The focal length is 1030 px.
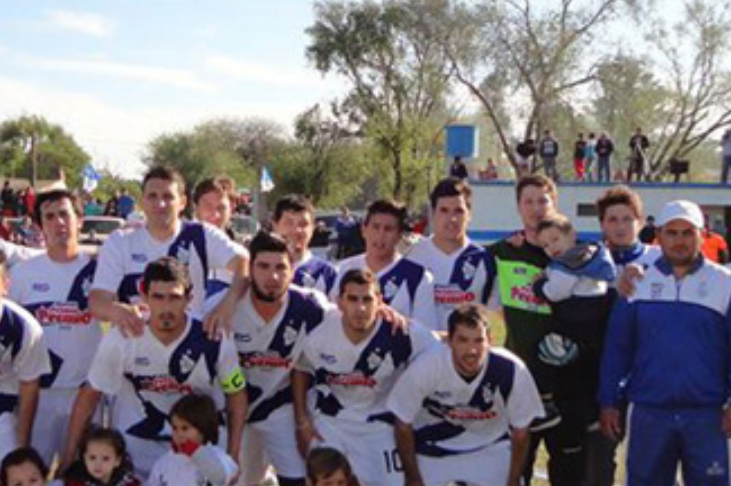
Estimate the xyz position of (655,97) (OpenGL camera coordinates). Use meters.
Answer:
(12.79, 6.38, -49.84)

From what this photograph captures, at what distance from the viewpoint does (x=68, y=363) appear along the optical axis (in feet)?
17.5

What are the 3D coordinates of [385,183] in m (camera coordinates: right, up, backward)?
(0.94, 3.03, -54.82)

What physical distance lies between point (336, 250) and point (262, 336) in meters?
20.8

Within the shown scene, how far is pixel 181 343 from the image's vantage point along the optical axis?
4.87 metres

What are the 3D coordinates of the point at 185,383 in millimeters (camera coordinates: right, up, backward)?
(-869, -679, -4911)

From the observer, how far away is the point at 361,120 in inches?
2136

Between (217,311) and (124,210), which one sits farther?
(124,210)

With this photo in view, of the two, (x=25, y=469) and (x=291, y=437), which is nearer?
(x=25, y=469)

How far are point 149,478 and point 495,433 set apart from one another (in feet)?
5.83

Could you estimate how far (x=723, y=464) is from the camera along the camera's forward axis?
5.30 m

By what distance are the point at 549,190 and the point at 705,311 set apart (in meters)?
1.31

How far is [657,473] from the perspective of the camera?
17.6 ft

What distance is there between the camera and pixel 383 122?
172 feet

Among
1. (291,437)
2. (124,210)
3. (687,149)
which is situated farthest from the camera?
(687,149)

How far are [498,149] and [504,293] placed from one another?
161 ft

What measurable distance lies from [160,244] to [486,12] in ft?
152

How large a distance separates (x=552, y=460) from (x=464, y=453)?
655 millimetres

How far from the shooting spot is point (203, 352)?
193 inches

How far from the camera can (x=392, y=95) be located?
175 feet

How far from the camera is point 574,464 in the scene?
5.70m

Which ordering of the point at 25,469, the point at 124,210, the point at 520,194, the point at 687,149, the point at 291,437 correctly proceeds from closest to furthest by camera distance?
the point at 25,469 → the point at 291,437 → the point at 520,194 → the point at 124,210 → the point at 687,149

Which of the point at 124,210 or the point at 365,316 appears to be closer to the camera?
the point at 365,316
